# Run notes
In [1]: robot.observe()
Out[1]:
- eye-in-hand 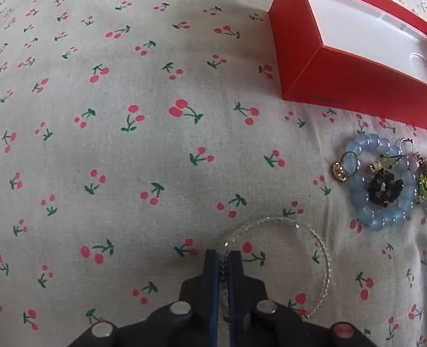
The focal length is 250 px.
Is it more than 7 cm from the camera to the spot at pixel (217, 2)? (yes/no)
yes
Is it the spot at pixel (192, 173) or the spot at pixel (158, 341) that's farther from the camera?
the spot at pixel (192, 173)
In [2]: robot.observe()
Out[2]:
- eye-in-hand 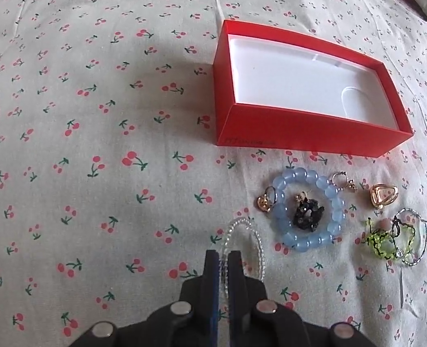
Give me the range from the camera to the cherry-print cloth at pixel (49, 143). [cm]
17.3 cm
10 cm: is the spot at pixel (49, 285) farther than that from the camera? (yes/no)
yes
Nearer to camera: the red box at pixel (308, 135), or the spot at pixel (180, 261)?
the spot at pixel (180, 261)
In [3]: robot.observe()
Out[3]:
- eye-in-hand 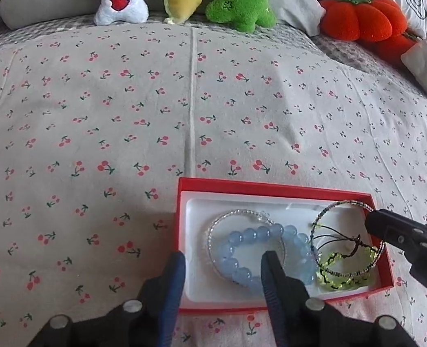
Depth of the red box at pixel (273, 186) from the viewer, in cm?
19.0 cm
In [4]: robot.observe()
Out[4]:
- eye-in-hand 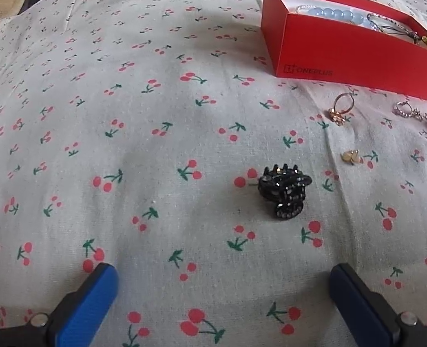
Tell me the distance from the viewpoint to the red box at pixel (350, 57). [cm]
15.9 cm
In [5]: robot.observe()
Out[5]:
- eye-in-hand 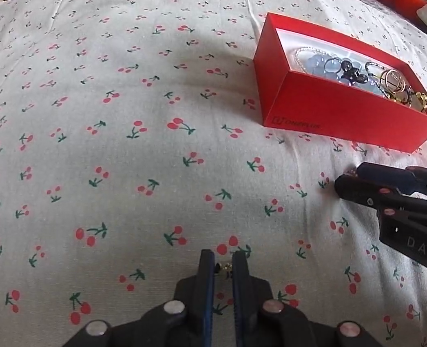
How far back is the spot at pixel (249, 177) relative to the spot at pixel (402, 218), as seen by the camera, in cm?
5.7 cm
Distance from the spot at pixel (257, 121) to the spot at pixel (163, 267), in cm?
12.6 cm
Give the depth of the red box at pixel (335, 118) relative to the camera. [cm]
17.8 cm
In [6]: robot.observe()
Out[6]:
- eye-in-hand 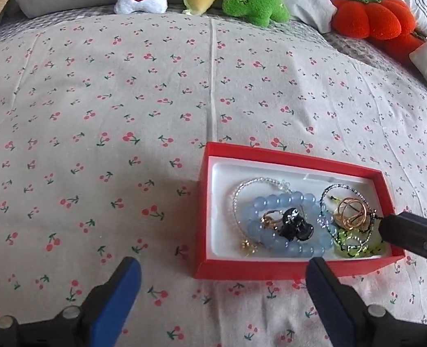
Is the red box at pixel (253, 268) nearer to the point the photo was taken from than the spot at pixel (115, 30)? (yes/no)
yes
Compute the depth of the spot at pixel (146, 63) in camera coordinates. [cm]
31.4 cm
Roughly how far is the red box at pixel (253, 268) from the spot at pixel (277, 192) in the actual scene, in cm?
6.8 cm
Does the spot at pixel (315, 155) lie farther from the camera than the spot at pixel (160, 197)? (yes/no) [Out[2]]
yes
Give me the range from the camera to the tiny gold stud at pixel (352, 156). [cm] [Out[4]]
13.6 cm
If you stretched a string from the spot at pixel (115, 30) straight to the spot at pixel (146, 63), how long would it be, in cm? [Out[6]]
9.2 cm
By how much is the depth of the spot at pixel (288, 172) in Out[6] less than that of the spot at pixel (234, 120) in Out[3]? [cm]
9.8 cm
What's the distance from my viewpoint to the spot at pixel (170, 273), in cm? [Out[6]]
17.9 cm
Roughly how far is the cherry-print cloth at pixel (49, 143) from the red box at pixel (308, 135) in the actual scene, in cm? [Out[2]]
20.9 cm
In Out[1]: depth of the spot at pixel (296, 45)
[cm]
13.1 cm
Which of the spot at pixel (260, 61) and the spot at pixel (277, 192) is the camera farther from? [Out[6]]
the spot at pixel (260, 61)
